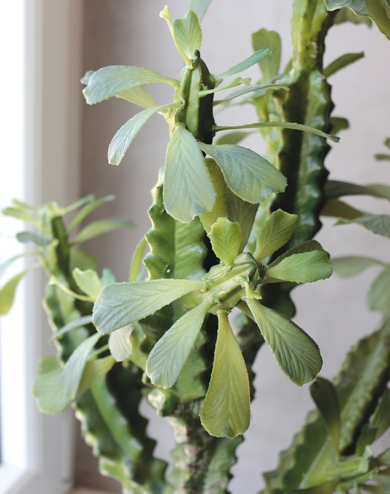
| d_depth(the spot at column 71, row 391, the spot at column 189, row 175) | 15.2 cm |
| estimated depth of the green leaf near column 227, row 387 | 50.8 cm |
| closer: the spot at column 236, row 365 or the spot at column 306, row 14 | the spot at column 236, row 365 |
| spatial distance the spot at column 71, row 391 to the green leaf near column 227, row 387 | 19.3 cm |
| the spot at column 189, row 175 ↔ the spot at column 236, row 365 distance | 14.7 cm |
